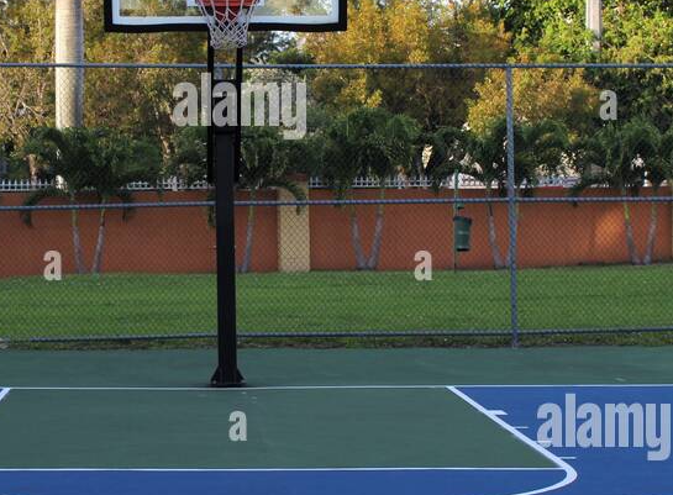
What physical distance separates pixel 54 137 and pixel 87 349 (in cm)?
892

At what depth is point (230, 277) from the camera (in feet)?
46.4

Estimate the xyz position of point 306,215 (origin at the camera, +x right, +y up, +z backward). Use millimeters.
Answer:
(-518, 560, -28341)

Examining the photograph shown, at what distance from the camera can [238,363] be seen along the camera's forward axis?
16631mm

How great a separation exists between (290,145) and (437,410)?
1515 centimetres

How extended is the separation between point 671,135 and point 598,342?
1359cm

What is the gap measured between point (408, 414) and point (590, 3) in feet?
122

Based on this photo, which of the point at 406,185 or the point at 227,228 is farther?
the point at 406,185

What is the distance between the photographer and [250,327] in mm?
20394

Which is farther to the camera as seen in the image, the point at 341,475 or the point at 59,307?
the point at 59,307

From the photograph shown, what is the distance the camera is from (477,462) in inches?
439

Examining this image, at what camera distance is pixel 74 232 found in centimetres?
2608

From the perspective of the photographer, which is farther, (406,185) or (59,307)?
(406,185)

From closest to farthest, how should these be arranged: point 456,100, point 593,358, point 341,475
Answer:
point 341,475 → point 593,358 → point 456,100

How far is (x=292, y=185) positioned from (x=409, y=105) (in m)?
15.7

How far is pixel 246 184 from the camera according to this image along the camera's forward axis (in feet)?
93.3

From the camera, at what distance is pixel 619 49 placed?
49700mm

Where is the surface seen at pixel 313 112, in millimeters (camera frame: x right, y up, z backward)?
(-510, 2933, -35366)

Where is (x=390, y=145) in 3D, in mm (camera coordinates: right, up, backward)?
(961, 1818, -28866)

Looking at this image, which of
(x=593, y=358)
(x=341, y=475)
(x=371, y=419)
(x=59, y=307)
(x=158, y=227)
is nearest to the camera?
(x=341, y=475)

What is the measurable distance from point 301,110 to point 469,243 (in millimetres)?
4057

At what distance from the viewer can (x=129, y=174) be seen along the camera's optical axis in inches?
1041

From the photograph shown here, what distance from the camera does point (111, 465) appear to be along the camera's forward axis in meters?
10.9
